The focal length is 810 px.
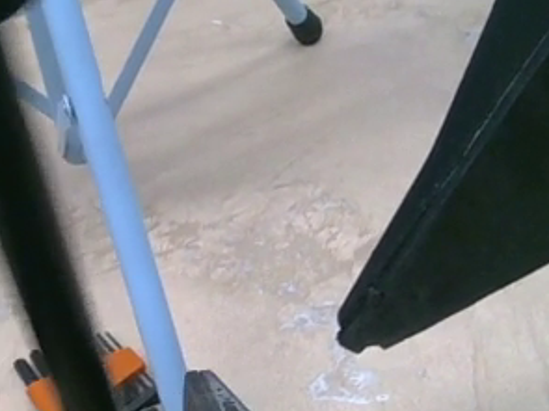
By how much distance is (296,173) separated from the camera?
0.455 meters

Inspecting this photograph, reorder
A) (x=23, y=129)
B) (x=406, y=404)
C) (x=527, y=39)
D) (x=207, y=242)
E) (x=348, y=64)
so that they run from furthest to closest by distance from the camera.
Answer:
(x=348, y=64)
(x=207, y=242)
(x=406, y=404)
(x=527, y=39)
(x=23, y=129)

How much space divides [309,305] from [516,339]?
0.291ft

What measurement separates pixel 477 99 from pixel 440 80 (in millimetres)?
393

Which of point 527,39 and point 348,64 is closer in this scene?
point 527,39

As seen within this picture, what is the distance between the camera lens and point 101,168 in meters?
0.281

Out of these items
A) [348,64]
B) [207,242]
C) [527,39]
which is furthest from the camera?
[348,64]

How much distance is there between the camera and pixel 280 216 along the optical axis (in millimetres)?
429

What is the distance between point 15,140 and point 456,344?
0.303 metres

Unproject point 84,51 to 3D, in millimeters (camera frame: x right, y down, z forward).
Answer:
(-66, -54, 276)

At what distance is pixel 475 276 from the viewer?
150 mm

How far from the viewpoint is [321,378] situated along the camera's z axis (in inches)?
13.86

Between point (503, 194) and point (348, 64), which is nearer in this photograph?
point (503, 194)

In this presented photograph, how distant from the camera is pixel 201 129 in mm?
488

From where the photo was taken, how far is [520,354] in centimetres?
36.1

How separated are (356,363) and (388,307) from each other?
218 millimetres

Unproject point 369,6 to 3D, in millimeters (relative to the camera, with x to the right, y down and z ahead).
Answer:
(62, -137, 583)

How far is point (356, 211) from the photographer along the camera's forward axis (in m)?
0.431

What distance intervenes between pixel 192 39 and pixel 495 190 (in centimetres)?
45.5

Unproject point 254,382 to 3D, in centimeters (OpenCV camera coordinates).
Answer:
(-1.0, 7.7, 35.1)

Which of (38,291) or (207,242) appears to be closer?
(38,291)

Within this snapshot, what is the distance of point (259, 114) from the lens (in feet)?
1.628

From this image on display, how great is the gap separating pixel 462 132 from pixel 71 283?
2.52 inches
